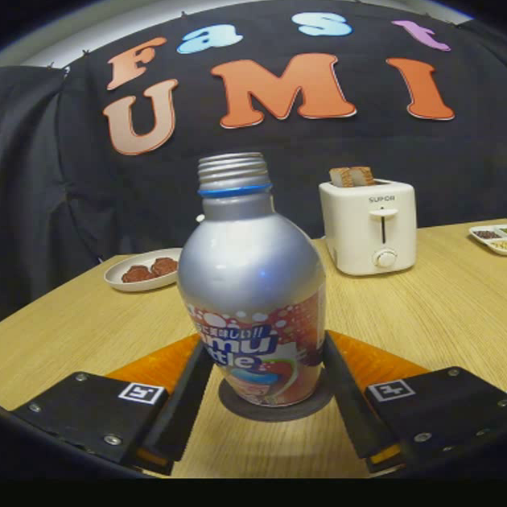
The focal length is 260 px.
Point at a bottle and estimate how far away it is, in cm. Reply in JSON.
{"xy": [249, 271], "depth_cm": 9.4}
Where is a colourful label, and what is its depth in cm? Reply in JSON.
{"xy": [264, 346], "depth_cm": 10.3}
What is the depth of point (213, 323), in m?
0.101
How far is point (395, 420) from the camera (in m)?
0.052
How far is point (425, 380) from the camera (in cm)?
6.9
